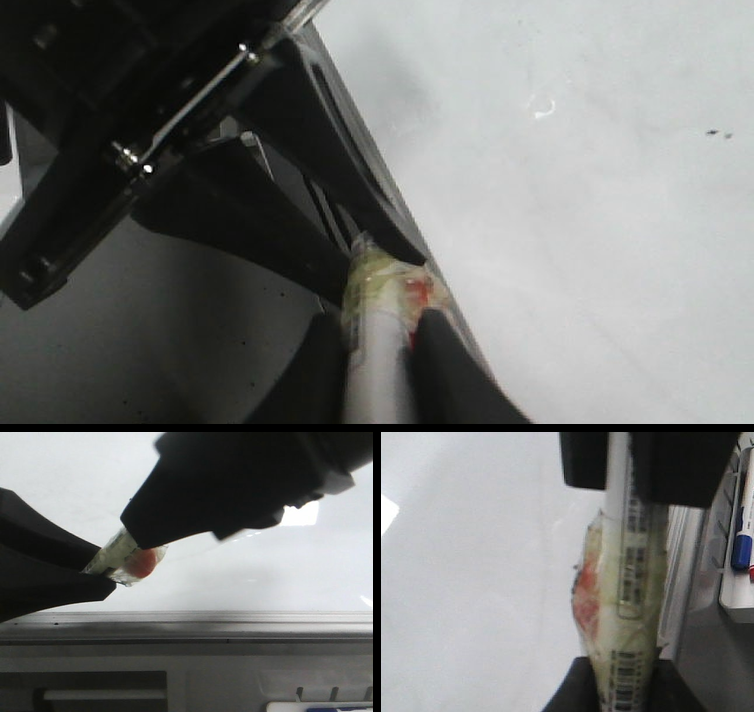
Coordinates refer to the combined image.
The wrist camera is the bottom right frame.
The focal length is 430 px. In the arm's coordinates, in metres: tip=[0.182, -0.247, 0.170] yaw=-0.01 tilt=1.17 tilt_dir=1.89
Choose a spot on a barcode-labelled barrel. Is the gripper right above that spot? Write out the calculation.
Barcode-labelled barrel: at (629, 639)
Spot straight below the gripper: (622, 691)
Offset right in the picture ≈ 0.019 m
Offset up in the picture ≈ -0.002 m
Picture right, in the arm's axes = (cos(yaw), sin(yaw)) = (cos(-0.01), sin(-0.01)) = (1.000, -0.010)
Picture up, in the arm's axes = (-sin(yaw), cos(yaw)) = (0.010, 1.000)
Move = offset right × picture right + offset up × picture up = 0.019 × (1.000, -0.010) + (-0.002) × (0.010, 1.000) = (0.019, -0.002) m
Goal = tip + move = (0.182, -0.247) + (0.019, -0.002) = (0.201, -0.249) m
Length of the move = √(0.019² + (-0.002)²) = 0.019 m
Lined up (within 0.02 m)? 0.019 < 0.02, so yes
